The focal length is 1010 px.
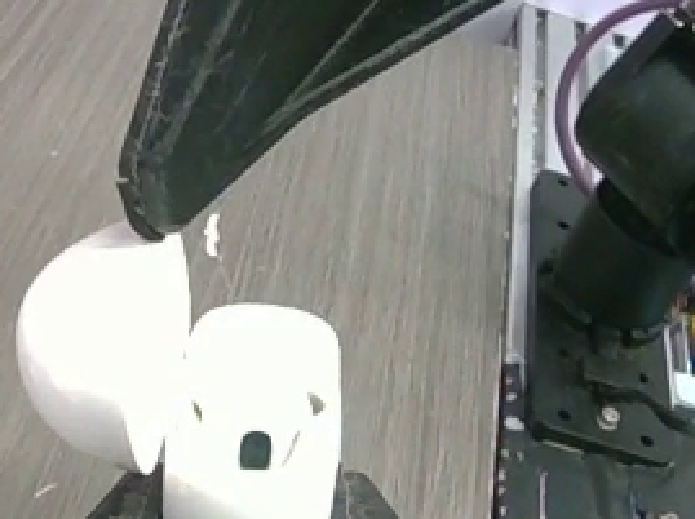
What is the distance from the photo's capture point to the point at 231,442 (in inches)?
4.34

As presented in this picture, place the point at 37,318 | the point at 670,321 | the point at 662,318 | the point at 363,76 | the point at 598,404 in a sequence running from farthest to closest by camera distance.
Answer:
the point at 670,321
the point at 662,318
the point at 598,404
the point at 363,76
the point at 37,318

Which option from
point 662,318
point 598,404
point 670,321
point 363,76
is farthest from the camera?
point 670,321

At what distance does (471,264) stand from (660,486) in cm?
14.8

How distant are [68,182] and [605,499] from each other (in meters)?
0.29

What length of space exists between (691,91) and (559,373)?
0.14 m

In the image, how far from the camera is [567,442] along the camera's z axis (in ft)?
1.51

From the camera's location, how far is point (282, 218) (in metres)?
0.52

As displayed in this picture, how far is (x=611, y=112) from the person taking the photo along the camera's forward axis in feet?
1.48

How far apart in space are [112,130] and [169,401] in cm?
44.1

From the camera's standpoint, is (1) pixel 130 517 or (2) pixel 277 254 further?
(2) pixel 277 254

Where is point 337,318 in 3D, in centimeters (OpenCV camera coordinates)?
(-0.5, 2.9, 48.0)

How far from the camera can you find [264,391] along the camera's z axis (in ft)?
0.38

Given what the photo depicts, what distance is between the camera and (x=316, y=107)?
140 millimetres

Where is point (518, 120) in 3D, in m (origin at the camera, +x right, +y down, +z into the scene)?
(0.104, -0.085, 0.656)

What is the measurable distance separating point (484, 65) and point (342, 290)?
0.863 feet

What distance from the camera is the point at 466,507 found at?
42.0cm

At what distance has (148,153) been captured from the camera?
0.12 metres

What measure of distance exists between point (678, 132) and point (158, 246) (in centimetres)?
34.8

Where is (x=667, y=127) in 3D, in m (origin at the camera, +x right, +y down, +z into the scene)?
(0.130, -0.052, 0.434)

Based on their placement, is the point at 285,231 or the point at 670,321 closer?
the point at 285,231

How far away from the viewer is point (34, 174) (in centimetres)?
49.1

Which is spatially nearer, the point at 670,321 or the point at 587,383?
the point at 587,383
